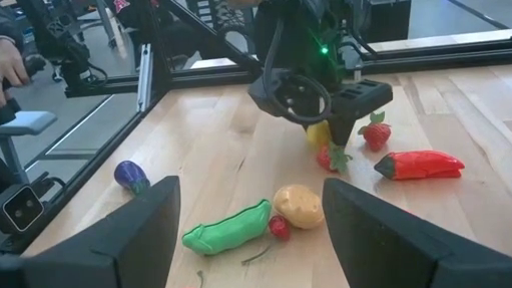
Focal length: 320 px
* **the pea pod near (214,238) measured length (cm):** 9
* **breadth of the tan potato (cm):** 5
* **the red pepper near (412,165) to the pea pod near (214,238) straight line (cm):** 23
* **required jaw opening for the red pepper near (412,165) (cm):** 3
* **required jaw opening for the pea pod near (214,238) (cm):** 3
